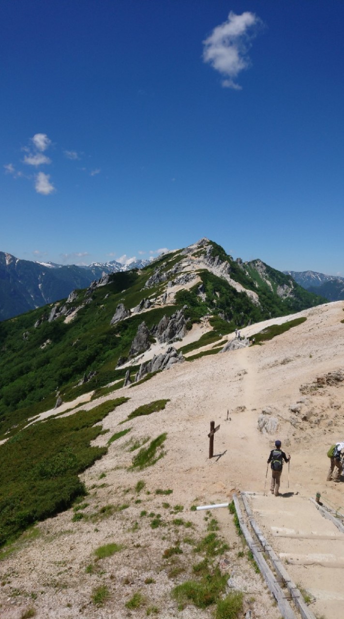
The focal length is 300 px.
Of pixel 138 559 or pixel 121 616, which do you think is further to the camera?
pixel 138 559

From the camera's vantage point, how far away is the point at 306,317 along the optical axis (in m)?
53.2

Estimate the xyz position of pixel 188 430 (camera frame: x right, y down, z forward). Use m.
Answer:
(1.42, 10.19, 25.59)

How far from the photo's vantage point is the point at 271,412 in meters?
23.8

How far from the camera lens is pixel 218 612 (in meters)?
9.25

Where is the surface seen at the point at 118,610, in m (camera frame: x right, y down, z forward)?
(-1.78, 10.09, 10.20)

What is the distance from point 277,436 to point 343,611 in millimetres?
13117

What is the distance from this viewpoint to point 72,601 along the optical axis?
11023mm

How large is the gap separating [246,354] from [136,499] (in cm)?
2894

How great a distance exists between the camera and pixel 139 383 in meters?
49.6

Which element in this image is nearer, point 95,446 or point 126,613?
point 126,613

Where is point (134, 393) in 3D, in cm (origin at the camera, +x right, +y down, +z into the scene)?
(-543, 1230, 4434)

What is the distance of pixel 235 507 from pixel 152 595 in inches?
204

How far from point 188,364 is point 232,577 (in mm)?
38030

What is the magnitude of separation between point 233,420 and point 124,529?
41.3 feet

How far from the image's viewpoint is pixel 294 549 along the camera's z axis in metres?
10.9

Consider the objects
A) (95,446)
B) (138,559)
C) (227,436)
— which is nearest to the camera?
(138,559)

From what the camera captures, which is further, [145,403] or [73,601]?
[145,403]

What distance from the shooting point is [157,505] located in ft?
54.5

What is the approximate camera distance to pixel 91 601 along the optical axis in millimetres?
10820

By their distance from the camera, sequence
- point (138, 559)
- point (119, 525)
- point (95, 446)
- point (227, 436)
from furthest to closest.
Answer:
1. point (95, 446)
2. point (227, 436)
3. point (119, 525)
4. point (138, 559)

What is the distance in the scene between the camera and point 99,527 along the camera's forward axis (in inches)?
629

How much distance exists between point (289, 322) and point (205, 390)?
25.8 metres
